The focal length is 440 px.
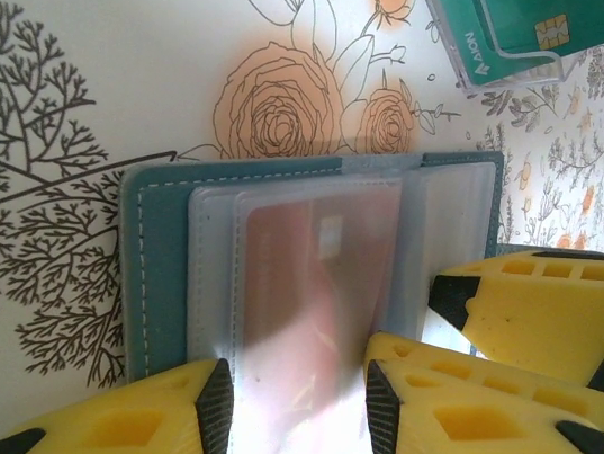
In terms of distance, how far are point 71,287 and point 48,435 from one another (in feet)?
0.08

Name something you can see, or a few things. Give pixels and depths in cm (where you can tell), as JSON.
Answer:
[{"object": "teal card", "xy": [511, 3], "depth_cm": 13.0}, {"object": "red card", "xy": [314, 273], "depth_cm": 10.5}, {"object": "clear plastic tray", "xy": [478, 65]}]

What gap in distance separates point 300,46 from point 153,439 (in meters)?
0.09

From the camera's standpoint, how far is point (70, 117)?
0.234 feet

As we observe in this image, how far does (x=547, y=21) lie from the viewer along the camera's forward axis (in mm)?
133

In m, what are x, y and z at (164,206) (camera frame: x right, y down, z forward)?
(-0.025, -0.004, 0.080)

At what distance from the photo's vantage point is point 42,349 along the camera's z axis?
0.08 meters

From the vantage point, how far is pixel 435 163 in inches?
6.07

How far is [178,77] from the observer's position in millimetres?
83

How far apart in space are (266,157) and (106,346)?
0.173 feet

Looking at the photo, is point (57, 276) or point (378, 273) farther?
point (378, 273)

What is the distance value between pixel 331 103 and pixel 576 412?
0.293 feet

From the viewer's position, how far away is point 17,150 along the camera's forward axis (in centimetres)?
6.7

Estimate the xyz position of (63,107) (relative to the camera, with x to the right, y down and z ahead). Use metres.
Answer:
(-0.039, -0.020, 0.070)

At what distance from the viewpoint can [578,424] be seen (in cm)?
6.4

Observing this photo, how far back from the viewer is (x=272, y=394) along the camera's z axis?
10.3 cm

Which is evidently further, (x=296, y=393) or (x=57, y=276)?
(x=296, y=393)

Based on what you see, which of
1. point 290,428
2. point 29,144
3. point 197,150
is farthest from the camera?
point 290,428
